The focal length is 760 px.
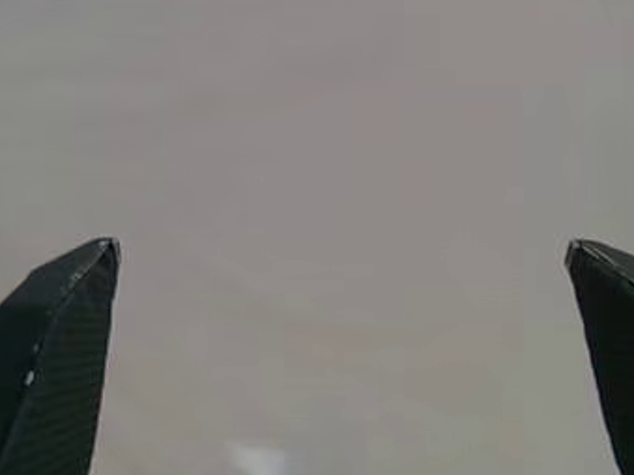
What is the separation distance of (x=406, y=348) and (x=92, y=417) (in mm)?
352

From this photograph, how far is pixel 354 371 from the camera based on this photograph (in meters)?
0.426

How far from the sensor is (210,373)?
1.378 ft

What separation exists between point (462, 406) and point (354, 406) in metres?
0.058

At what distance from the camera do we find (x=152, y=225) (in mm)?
490

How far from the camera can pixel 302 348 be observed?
0.433m

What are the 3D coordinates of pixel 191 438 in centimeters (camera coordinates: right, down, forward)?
(-6.4, 10.1, 39.4)

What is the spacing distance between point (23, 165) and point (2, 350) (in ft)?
1.570

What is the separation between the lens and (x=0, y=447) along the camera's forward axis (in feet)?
0.230

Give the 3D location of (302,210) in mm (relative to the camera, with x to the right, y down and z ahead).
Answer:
(-10, -19, 505)

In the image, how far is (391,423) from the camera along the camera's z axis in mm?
407

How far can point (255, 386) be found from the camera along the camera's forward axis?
1.366 ft

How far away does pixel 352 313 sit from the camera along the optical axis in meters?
0.452

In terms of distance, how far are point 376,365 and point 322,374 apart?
0.101 feet

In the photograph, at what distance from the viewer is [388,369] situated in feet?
1.406

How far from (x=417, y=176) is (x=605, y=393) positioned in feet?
1.419

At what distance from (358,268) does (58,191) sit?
0.686ft

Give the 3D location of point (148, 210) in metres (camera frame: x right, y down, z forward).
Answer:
(-0.111, -0.018, 0.499)
